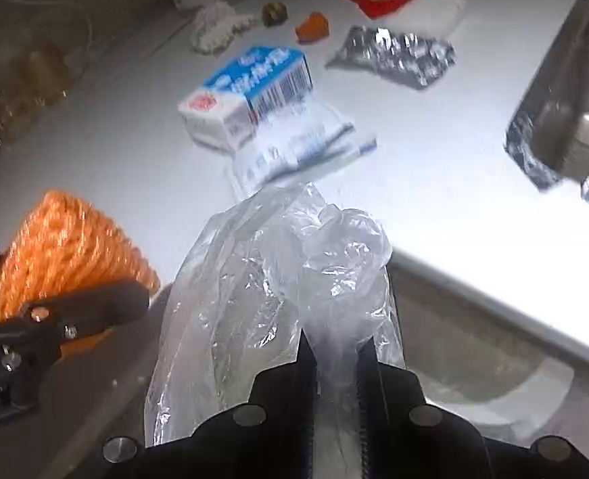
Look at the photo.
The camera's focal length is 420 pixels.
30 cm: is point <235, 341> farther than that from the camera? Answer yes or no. no
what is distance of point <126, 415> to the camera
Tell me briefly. Depth: 25.2 cm.
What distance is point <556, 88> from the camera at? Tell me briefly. Its depth is about 30.2 cm.
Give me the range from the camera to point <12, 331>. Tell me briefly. The depth is 11.0 cm.
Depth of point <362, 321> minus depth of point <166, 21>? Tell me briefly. Depth difference is -53.1 cm.
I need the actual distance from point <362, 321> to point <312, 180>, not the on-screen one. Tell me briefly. My estimate is 18.8 cm.
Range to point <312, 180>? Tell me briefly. The camera is 29.5 cm from point <312, 180>.
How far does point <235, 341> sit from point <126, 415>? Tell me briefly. 18.1 cm
